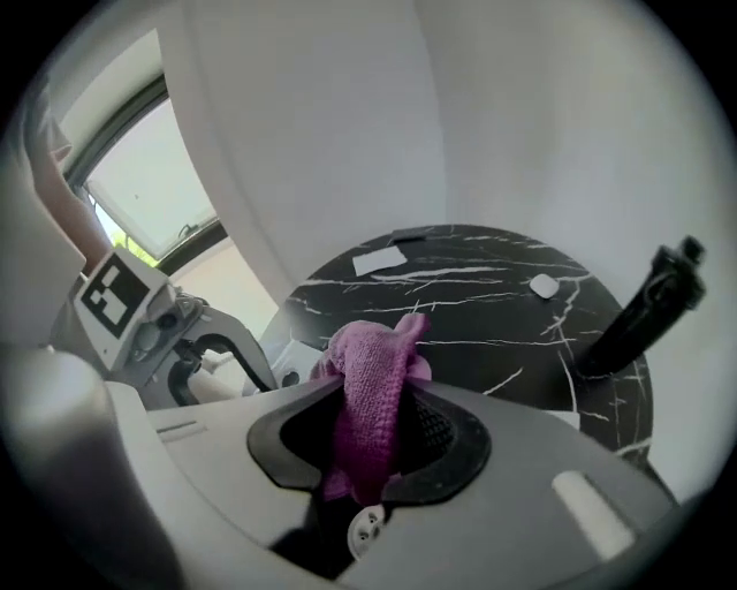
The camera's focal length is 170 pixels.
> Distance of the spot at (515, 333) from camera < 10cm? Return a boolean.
false
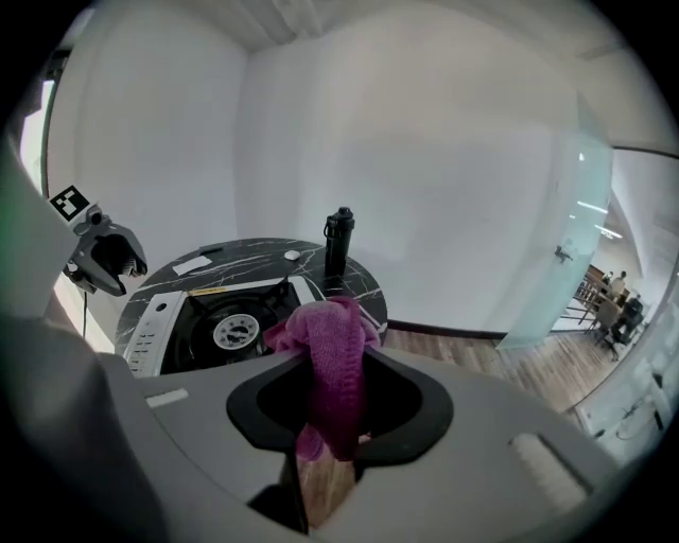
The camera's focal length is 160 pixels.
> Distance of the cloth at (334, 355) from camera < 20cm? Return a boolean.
true
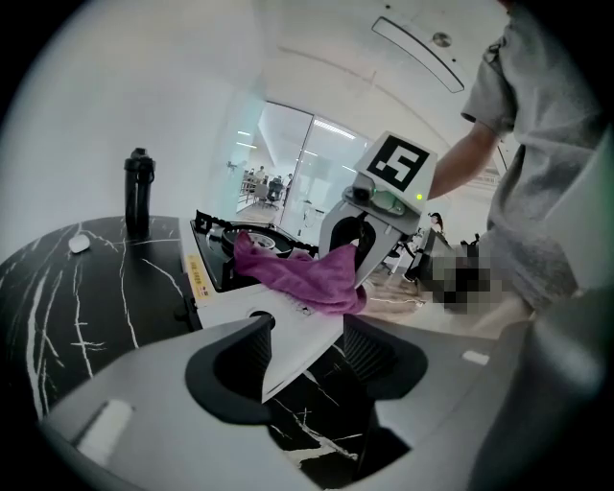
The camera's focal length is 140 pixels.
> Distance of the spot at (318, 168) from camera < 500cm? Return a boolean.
true
